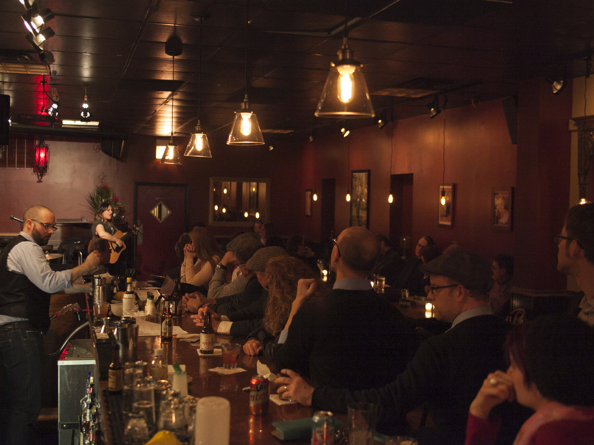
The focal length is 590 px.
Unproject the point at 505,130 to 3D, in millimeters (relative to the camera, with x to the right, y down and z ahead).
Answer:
(2617, -1150, 7431)

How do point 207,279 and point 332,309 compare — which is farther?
point 207,279

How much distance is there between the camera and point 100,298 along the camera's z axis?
172 inches

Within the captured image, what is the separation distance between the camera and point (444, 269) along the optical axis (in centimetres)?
241

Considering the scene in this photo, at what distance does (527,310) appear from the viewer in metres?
6.43

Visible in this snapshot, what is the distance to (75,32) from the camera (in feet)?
16.3

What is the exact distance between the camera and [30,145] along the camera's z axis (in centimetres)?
1264

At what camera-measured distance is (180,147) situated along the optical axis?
13.7 m

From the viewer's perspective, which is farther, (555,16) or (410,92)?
(410,92)

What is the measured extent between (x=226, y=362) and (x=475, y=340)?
1249 millimetres

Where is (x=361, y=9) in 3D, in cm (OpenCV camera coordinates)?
(45, -150, 417)

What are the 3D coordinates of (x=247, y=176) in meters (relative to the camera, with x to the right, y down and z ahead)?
(-1.20, -1.12, 14.21)

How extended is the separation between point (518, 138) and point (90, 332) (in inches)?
197

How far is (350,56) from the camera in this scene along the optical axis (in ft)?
7.81

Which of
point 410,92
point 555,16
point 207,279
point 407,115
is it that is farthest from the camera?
point 407,115

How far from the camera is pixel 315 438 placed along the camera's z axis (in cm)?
186

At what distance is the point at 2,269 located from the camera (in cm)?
431

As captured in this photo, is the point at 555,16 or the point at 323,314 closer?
the point at 323,314

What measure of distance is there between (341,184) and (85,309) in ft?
23.8

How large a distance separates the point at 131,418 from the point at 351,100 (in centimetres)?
144

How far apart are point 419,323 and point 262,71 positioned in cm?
316

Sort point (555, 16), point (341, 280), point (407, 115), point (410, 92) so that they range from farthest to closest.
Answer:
point (407, 115)
point (410, 92)
point (555, 16)
point (341, 280)

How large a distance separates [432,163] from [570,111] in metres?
2.65
